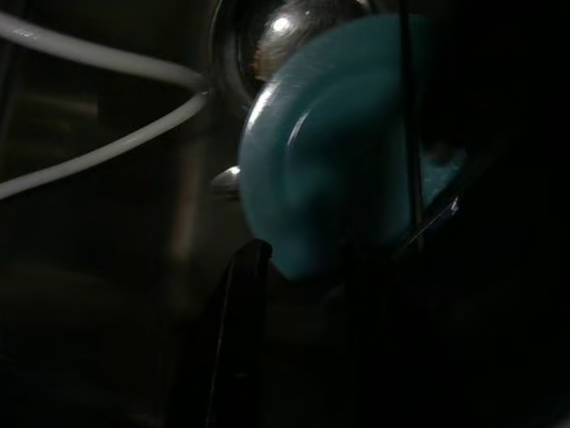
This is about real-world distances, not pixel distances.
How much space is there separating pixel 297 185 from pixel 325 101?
0.196 ft

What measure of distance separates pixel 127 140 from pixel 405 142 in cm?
19.9

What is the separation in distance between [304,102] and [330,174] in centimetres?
5.2

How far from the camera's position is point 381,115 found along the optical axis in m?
0.269

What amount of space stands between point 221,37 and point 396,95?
15.7 cm

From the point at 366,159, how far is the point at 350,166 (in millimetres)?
11

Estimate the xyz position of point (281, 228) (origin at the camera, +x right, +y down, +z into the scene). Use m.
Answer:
(-0.002, 0.009, 0.279)

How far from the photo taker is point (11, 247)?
10.62 inches

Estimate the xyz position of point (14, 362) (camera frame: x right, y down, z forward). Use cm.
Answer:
(-15.8, 8.7, 23.7)

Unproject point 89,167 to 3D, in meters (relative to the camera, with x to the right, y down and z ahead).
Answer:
(-0.143, -0.034, 0.296)

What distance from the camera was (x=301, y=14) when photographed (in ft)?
1.073

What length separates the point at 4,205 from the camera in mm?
270

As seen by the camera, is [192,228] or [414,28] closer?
[414,28]

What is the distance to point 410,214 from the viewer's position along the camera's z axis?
25.6 centimetres

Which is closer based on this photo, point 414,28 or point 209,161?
point 414,28

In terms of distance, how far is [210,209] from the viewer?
0.351 meters

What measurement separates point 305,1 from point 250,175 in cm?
15.7

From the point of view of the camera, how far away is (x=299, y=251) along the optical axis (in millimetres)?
276

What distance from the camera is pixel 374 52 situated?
0.263 m

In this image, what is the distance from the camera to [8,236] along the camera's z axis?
0.269 metres
